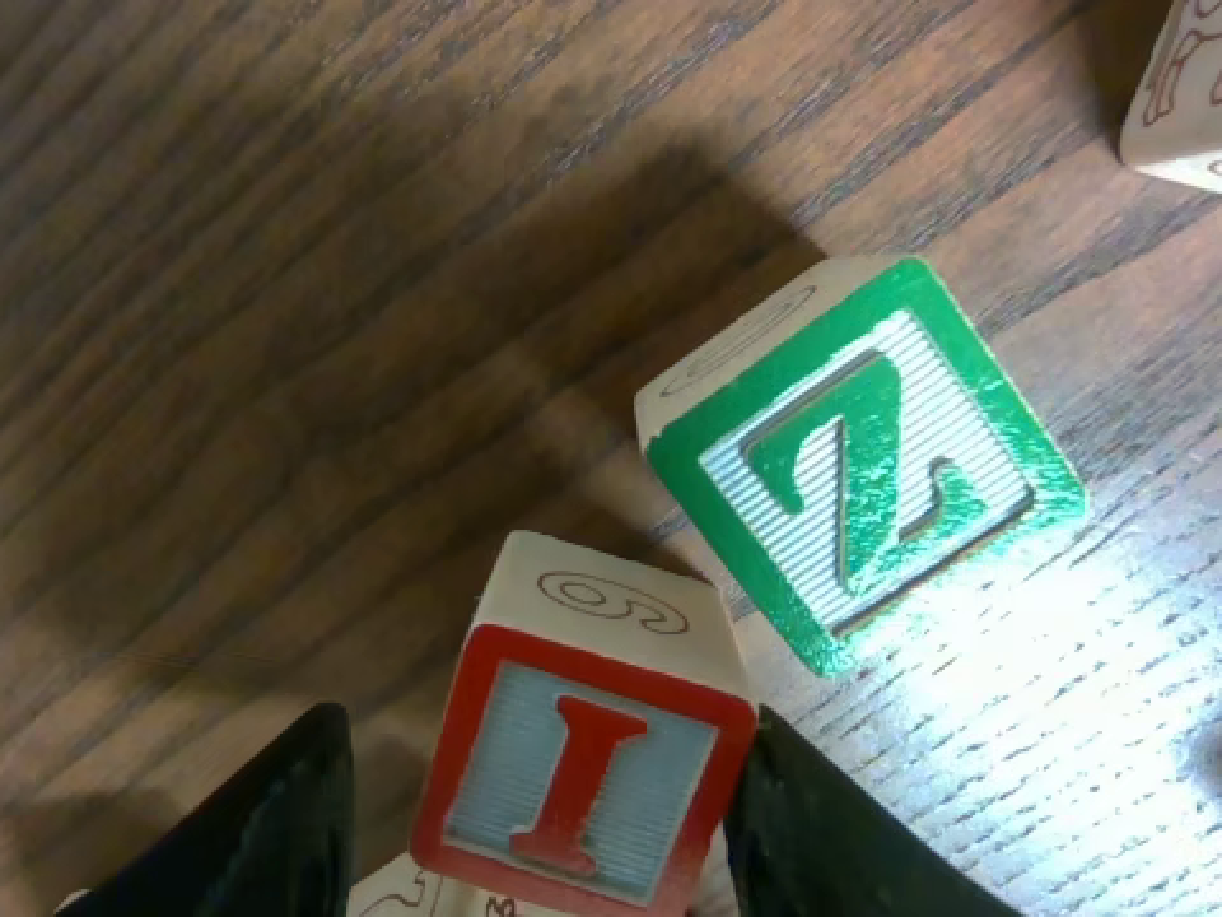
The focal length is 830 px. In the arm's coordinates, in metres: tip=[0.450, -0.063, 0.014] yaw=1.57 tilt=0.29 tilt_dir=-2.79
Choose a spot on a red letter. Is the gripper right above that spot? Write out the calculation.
Red letter: pixel (602, 727)
Spot straight below the gripper: (522, 752)
Offset right in the image ≈ 0.009 m
Offset up in the image ≈ 0.010 m
Image right, in the arm's axes = (cos(yaw), sin(yaw)) = (cos(1.57), sin(1.57)) = (0.001, 1.000)
Image up, in the arm's axes = (-sin(yaw), cos(yaw)) = (-1.000, 0.001)
Move = offset right × image right + offset up × image up = 0.009 × (0.001, 1.000) + 0.010 × (-1.000, 0.001) = (-0.010, 0.009) m
Target = tip + move = (0.450, -0.063) + (-0.010, 0.009) = (0.440, -0.054) m
Distance to move = √((-0.010)² + 0.009²) = 0.013 m
Lined up (within 0.02 m)? 0.013 < 0.02, so yes
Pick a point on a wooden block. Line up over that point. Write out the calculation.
Wooden block: pixel (861, 467)
Spot straight below the gripper: (522, 752)
Offset right in the image ≈ 0.032 m
Offset up in the image ≈ 0.036 m
Image right, in the arm's axes = (cos(yaw), sin(yaw)) = (cos(1.57), sin(1.57)) = (0.001, 1.000)
Image up, in the arm's axes = (-sin(yaw), cos(yaw)) = (-1.000, 0.001)
Move = offset right × image right + offset up × image up = 0.032 × (0.001, 1.000) + 0.036 × (-1.000, 0.001) = (-0.036, 0.032) m
Target = tip + move = (0.450, -0.063) + (-0.036, 0.032) = (0.414, -0.031) m
Distance to move = √((-0.036)² + 0.032²) = 0.048 m
Lined up before moving (within 0.02 m)? 0.048 ≥ 0.02, so no
